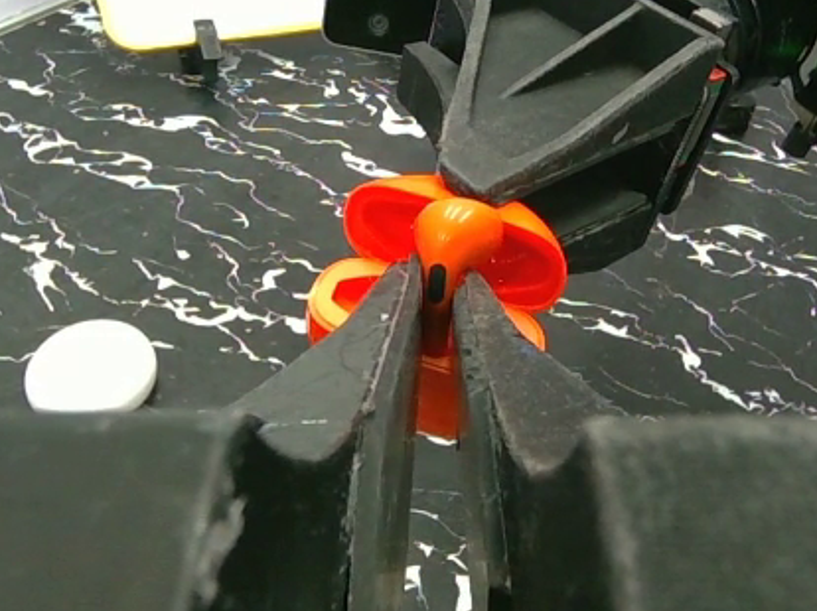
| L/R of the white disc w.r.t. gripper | Left |
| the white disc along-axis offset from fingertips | 65 mm |
